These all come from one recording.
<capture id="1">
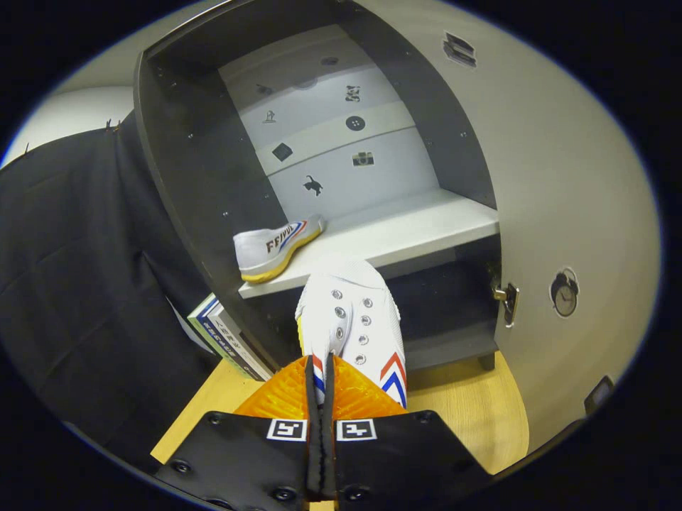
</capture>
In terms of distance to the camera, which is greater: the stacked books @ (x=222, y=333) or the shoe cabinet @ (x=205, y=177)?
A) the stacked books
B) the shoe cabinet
A
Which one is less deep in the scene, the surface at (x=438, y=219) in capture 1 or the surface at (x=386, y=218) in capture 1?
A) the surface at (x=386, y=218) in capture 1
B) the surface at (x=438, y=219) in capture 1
B
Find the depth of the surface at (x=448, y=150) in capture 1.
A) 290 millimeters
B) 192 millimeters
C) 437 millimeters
A
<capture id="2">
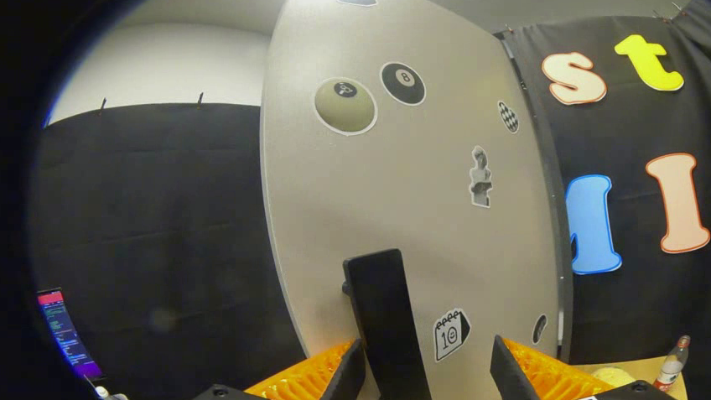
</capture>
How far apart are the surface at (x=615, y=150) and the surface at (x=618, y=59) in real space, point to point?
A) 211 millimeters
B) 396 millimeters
B
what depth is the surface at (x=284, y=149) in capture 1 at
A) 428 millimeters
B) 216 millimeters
A
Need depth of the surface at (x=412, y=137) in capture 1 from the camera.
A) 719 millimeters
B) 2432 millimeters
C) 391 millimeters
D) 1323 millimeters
C
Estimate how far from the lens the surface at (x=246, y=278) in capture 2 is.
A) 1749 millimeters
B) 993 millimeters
B
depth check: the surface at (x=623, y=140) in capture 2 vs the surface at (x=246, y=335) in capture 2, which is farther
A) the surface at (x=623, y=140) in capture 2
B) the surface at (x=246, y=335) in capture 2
B
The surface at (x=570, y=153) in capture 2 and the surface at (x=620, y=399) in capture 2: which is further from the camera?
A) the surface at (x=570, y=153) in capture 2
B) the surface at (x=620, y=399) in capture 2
A
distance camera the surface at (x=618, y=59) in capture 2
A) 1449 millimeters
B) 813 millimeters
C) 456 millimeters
C
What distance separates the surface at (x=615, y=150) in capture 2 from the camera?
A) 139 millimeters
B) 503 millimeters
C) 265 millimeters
B
